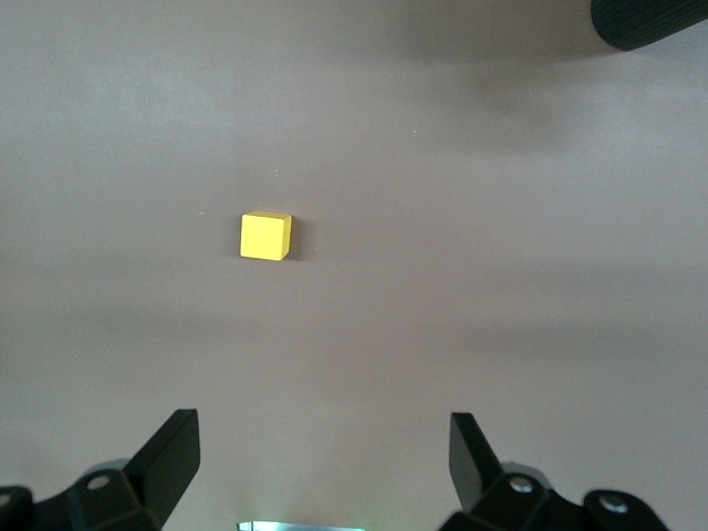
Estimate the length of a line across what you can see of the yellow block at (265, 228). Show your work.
True span: about 5.3 cm
Opposite edges: (263, 258), (267, 213)
Span in the image = sqrt((267 - 263)^2 + (258 - 213)^2) = 45 px
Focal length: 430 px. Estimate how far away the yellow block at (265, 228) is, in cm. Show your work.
Depth = focal length * true span / span in the image = 430 * 5.3 / 45 = 50.6 cm
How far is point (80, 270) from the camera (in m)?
0.57
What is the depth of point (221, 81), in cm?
50.5
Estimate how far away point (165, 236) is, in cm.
55.4
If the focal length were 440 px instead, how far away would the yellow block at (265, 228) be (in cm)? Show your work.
Depth = focal length * true span / span in the image = 440 * 5.3 / 45 = 51.8 cm
